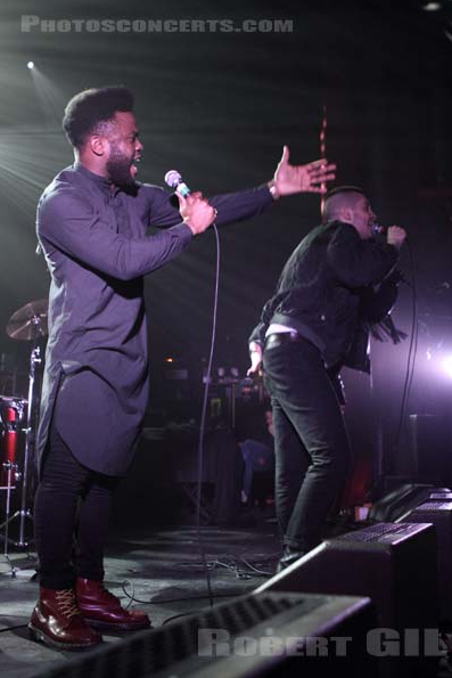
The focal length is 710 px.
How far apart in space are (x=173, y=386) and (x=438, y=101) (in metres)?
6.35

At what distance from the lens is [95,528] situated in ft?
8.53

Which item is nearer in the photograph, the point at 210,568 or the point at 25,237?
the point at 210,568

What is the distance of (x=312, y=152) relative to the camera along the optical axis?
10.5 meters

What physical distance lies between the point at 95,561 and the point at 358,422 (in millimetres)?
4440

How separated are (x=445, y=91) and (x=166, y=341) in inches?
315

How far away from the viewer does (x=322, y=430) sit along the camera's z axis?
300 centimetres

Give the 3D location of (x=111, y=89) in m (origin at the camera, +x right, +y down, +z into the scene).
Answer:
(-0.43, -0.93, 2.65)

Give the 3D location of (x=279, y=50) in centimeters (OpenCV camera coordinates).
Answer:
(54, -292, 716)

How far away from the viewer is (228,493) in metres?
7.23

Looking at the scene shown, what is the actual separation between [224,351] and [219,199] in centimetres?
1031

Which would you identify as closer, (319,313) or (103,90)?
(103,90)

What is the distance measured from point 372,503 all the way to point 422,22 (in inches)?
159

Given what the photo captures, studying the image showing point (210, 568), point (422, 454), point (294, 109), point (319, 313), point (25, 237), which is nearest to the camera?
point (319, 313)

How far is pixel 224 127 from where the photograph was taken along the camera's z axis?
956 centimetres

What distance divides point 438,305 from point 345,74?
2637 millimetres

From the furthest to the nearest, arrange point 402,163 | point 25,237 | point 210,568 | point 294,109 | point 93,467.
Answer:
point 25,237 > point 294,109 > point 402,163 > point 210,568 > point 93,467

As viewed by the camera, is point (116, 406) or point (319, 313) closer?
point (116, 406)

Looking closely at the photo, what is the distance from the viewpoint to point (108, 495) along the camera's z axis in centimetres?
264

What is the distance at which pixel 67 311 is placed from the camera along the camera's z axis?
2463mm

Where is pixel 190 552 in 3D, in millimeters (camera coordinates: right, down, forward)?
(-248, 1497, 4966)

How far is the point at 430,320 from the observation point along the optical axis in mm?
5760

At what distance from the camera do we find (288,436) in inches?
131
